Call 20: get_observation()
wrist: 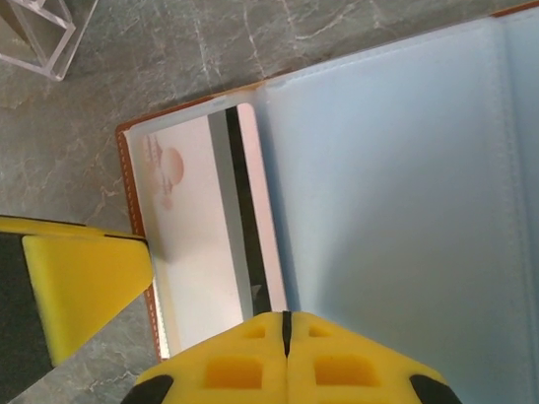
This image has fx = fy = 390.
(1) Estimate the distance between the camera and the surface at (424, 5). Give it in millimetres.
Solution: about 82 millimeters
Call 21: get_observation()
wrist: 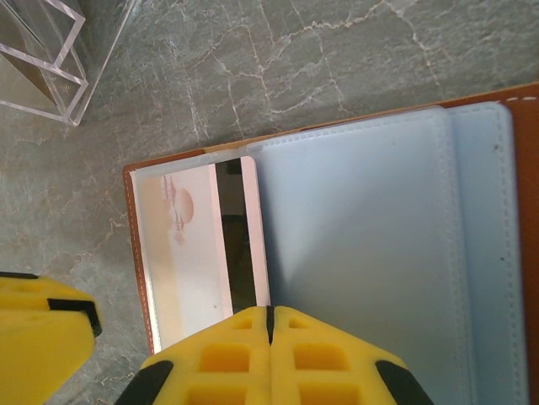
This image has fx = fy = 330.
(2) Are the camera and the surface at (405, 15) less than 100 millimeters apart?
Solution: yes
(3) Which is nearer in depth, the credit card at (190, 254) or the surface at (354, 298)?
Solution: the surface at (354, 298)
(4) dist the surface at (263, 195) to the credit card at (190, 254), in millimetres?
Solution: about 44 millimeters
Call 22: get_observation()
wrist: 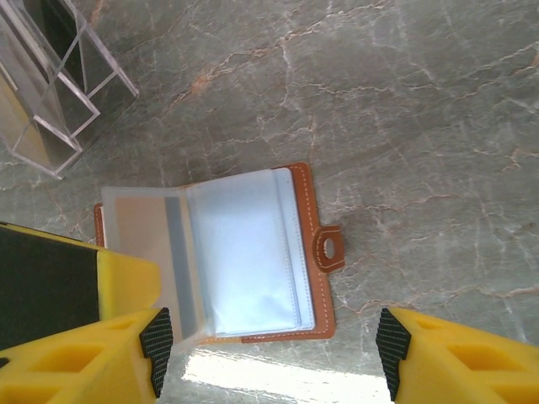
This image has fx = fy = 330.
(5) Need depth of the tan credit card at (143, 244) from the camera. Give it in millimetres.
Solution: about 175 millimeters
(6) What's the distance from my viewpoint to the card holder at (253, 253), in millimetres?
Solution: about 197 millimeters
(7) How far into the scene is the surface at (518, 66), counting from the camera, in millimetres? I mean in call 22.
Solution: about 172 millimeters
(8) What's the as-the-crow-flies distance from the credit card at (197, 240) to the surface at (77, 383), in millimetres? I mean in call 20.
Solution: about 174 millimeters
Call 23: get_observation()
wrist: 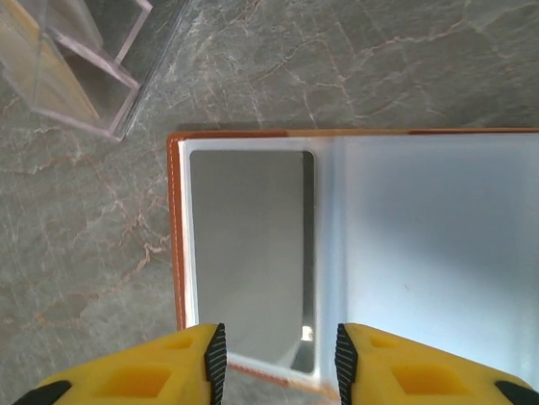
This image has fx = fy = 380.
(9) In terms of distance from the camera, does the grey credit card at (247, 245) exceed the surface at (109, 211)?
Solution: no
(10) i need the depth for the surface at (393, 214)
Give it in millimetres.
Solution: about 118 millimeters
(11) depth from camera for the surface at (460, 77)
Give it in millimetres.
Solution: about 110 millimeters
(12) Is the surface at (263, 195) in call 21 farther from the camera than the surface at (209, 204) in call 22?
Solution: no
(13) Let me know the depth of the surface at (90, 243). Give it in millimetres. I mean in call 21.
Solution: about 199 millimeters
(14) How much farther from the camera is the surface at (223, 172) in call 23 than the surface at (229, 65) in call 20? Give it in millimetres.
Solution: 33 millimeters
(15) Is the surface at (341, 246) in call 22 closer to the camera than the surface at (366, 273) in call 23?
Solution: no
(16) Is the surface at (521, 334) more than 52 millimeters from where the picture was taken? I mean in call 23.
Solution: yes
